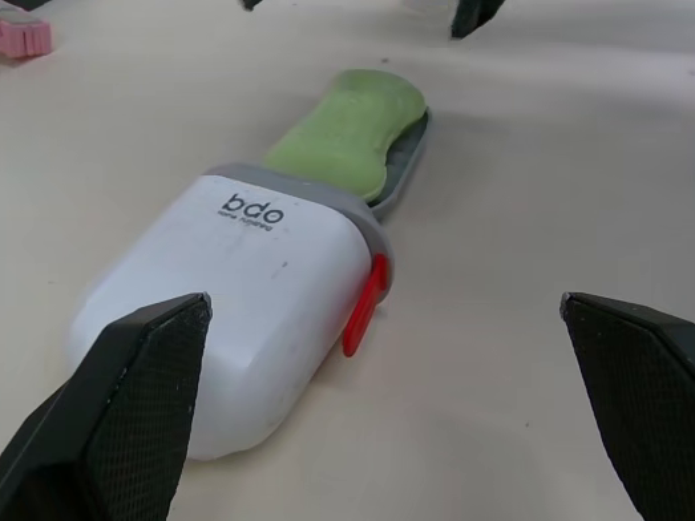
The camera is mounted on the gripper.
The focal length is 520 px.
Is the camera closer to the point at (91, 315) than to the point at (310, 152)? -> Yes.
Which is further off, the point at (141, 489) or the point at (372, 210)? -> The point at (372, 210).
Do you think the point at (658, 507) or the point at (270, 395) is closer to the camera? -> The point at (658, 507).
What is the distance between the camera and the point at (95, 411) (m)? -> 0.061 m.
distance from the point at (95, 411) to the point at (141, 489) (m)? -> 0.015 m.
